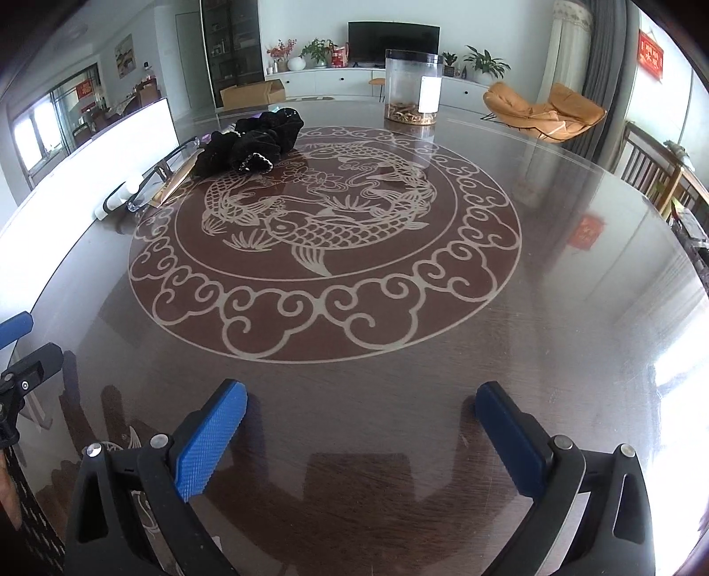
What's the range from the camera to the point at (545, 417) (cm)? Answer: 10.4 cm.
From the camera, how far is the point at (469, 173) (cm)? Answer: 24.1 cm.
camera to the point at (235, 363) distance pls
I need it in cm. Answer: 12.4 cm.
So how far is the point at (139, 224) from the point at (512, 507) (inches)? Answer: 14.2 in.
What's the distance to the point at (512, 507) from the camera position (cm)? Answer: 8.1 cm.
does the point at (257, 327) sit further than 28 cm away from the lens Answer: No.
